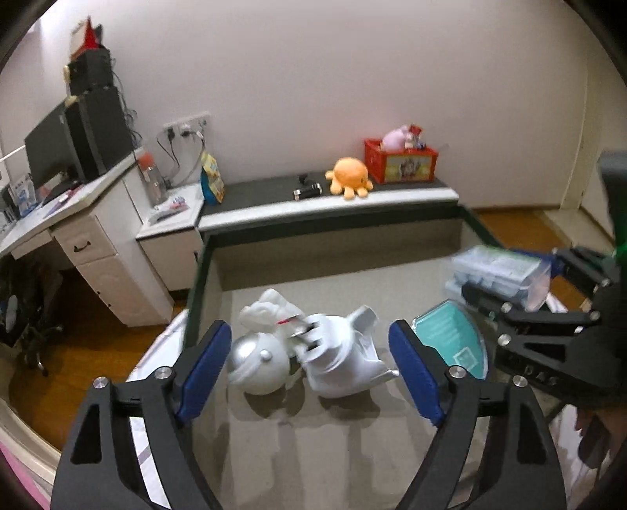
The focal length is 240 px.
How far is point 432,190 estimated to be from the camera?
982 mm

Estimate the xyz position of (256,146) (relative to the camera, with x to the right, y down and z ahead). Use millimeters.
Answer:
(-237, -528, 1037)

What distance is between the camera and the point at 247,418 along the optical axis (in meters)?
0.140

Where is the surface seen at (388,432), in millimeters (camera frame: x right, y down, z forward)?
(55, 117, 125)

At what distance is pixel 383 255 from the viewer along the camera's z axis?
0.793 ft

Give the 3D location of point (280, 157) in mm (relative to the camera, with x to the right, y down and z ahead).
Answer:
(-130, -487, 1095)

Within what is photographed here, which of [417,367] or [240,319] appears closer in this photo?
[417,367]

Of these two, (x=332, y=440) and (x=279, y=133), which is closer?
(x=332, y=440)

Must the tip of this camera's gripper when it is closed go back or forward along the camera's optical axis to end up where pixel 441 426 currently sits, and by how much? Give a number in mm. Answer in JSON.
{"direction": "back", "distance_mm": 82}

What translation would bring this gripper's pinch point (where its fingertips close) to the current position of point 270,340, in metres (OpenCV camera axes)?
(-0.022, 0.016, 0.013)

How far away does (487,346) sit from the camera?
140mm

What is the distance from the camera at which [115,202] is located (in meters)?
0.687

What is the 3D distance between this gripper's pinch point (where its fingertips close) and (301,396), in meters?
0.067

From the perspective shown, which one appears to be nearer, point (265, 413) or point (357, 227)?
point (265, 413)

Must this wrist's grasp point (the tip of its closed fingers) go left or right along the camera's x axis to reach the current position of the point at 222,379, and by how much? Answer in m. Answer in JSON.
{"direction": "left", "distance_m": 0.065}

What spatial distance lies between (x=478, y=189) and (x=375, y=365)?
1.830 meters

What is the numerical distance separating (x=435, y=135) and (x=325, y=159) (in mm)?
663

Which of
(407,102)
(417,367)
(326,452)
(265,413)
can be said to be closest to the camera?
(417,367)

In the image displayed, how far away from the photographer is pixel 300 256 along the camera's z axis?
0.232 m

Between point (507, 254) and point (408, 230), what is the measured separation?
4.30 inches

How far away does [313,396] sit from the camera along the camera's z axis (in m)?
0.151

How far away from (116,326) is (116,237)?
0.634 meters

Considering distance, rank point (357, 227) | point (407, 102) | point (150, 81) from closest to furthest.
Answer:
1. point (357, 227)
2. point (150, 81)
3. point (407, 102)

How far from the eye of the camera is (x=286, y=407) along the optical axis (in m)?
0.146

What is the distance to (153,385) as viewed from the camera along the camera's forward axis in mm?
61

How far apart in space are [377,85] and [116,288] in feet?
4.902

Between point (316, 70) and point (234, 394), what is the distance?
1.149 meters
